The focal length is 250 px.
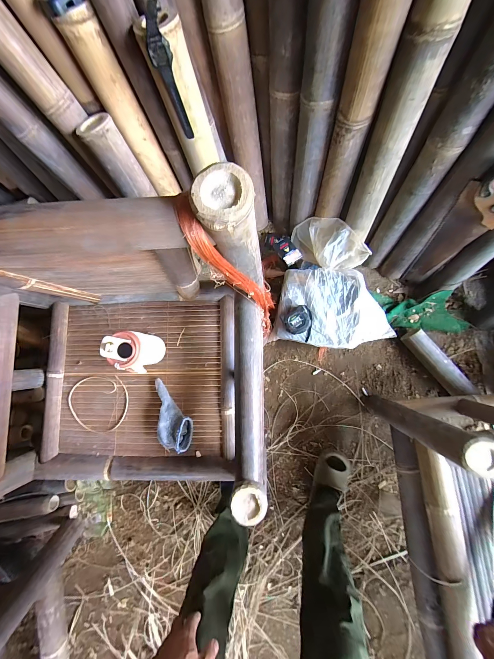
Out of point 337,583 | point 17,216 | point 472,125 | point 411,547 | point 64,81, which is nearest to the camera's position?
point 17,216

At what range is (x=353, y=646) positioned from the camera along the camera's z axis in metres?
0.447

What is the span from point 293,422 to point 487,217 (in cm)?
79.6

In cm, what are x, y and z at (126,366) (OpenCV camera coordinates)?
(-24.7, 7.5, 52.2)

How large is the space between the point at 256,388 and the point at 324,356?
0.524m

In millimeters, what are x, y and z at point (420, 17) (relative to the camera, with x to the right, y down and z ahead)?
(267, -479, 392)

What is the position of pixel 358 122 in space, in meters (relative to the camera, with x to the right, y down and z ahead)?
(0.235, -0.435, 0.534)

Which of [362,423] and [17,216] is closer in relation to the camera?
[17,216]

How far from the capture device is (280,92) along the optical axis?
1.835ft

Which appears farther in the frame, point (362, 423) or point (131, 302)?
point (362, 423)

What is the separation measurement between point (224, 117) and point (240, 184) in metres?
0.568

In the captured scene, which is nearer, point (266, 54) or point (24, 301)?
point (266, 54)

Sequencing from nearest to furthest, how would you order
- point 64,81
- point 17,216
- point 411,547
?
point 17,216 < point 64,81 < point 411,547

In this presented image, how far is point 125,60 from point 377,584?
157.9 centimetres

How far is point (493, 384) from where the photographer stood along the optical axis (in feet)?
2.987

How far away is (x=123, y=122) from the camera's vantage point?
23.24 inches

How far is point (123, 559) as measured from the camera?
36.24 inches

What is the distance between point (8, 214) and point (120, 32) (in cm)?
41.4

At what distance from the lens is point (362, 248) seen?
2.753 ft

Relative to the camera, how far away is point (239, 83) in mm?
569

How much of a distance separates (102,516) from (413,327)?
4.347ft

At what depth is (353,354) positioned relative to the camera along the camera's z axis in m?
0.957

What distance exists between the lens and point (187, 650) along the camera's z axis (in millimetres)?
386
